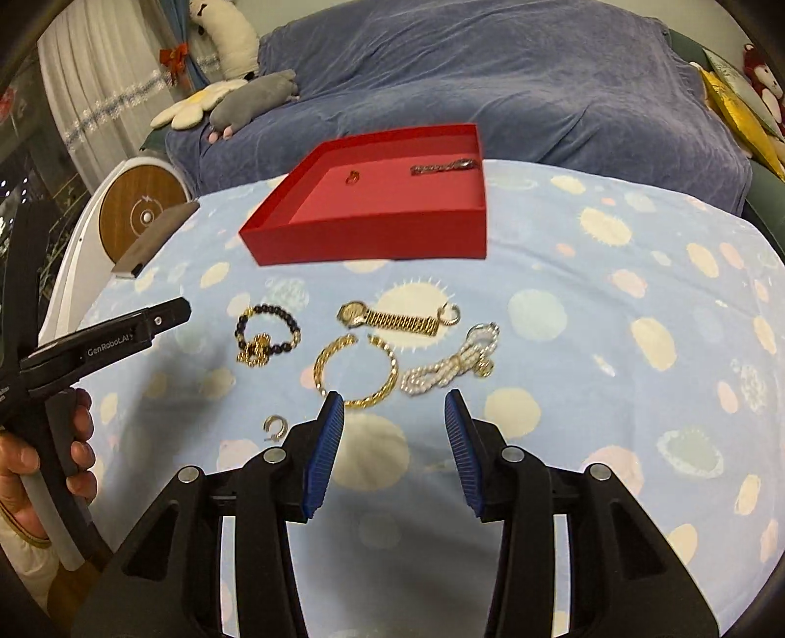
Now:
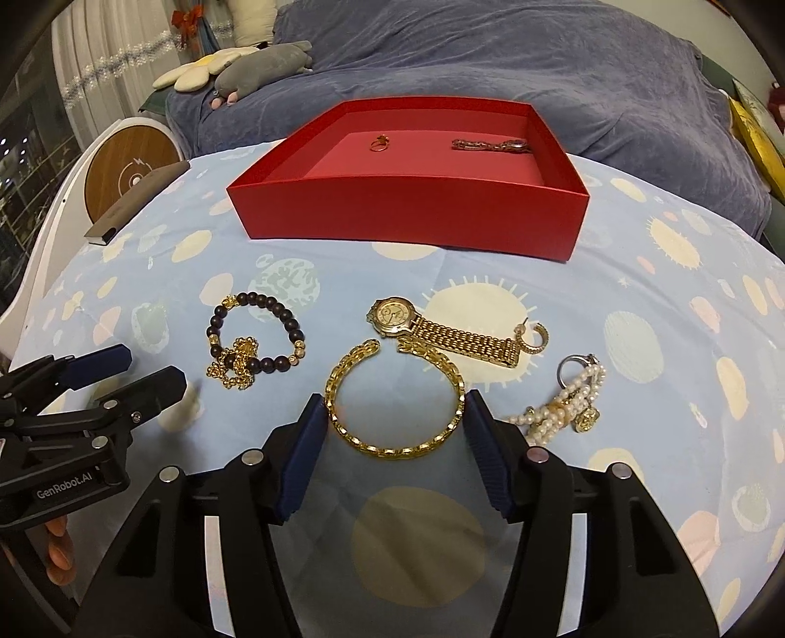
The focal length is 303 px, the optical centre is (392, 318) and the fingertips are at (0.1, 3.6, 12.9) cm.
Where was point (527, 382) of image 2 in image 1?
[442, 345]
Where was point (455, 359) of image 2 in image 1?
[393, 336]
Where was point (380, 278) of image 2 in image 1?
[348, 287]
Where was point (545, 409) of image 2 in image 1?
[447, 360]
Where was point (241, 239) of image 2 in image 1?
[252, 267]
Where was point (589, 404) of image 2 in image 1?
[481, 355]
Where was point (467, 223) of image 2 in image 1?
[404, 241]
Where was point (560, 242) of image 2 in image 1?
[474, 246]
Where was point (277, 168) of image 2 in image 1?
[275, 209]
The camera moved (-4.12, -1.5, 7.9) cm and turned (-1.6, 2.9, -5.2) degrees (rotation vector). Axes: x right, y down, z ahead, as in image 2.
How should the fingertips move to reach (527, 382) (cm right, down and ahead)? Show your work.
Same point in image 1: (442, 345)
Lens distortion: too large to triangulate
Depth ≈ 12.9 cm
Right of the camera ≈ 6.2 cm
Down from the camera ≈ 3.0 cm
From the fingertips = (right, down, depth) - fingertips = (6.2, 3.0, 12.9) - (0.1, 3.6, 12.9) = (6.1, -0.6, 0.0) cm
Between the fingers? no
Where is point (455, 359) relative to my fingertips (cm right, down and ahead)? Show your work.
Same point in image 1: (393, 336)
Lens distortion: small
Corrected for the turn = (393, 336) rotated by (1.6, -2.9, 5.2) degrees = (376, 327)
Parallax in x = 376 - 455 = -79 px
Pixels from centre = 376 - 392 = -16 px
Depth = (focal length * move right - pixels from centre * move ahead) / parallax = (303 * (-4.12) - (-16) * 7.9) / (-79) = (-1248.36 - (-126.4)) / (-79) = -1121.96 / (-79) = 14.2 cm
Right of the camera = (x - centre x) * depth / focal length = (455 - 392) * 14.2 / 303 = 3.0 cm
Down from the camera = (y - centre y) * depth / focal length = (359 - 318) * 14.2 / 303 = 1.9 cm
From the fingertips = (right, down, depth) - fingertips = (3.0, 1.9, 14.2) - (0.1, 3.6, 12.9) = (2.9, -1.7, 1.3) cm
Between the fingers? no
